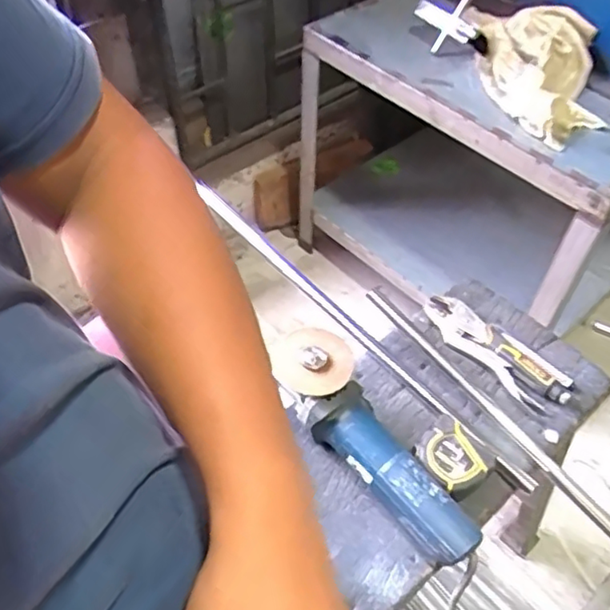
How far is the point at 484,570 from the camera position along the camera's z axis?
1.00 metres

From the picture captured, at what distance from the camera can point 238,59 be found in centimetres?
139.9

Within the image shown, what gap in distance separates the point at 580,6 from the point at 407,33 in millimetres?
272

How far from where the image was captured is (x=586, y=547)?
1.04 meters

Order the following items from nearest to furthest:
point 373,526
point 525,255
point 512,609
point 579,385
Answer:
point 373,526 < point 579,385 < point 512,609 < point 525,255

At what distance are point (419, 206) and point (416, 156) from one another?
0.13 meters

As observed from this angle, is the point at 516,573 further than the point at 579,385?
Yes

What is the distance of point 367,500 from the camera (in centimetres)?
68.4

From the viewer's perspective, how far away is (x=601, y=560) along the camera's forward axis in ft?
3.37

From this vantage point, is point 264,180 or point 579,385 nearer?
point 579,385

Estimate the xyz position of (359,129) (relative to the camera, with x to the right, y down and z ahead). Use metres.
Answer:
(0.137, -0.447, 1.572)

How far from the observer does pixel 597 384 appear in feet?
2.54

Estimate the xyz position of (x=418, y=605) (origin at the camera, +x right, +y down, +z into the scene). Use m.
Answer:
(0.179, 0.476, 0.979)

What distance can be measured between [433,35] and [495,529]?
2.723 ft

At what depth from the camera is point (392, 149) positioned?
1452 millimetres

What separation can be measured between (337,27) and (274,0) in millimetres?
267

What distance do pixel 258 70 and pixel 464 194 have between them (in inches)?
20.99

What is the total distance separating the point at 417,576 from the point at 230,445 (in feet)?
1.37

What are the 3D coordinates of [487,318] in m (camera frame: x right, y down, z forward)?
(0.253, 0.018, 0.856)

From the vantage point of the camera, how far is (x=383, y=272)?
50.03 inches

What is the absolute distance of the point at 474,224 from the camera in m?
1.28

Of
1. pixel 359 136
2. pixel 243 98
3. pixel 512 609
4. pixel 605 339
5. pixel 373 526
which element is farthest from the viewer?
pixel 359 136
